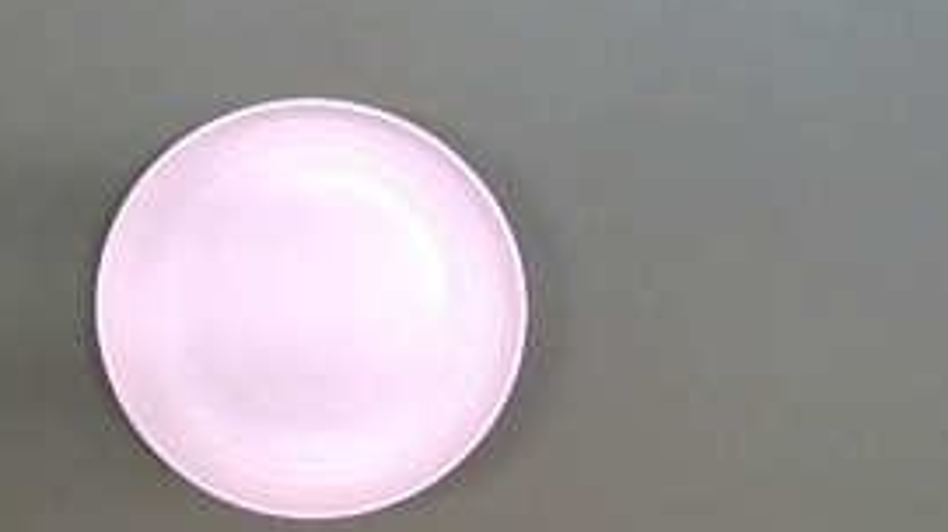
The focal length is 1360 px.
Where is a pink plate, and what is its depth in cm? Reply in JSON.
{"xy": [316, 306], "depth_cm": 64.1}
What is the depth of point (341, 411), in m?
0.647
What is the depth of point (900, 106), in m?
0.645
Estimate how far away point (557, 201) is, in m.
0.646
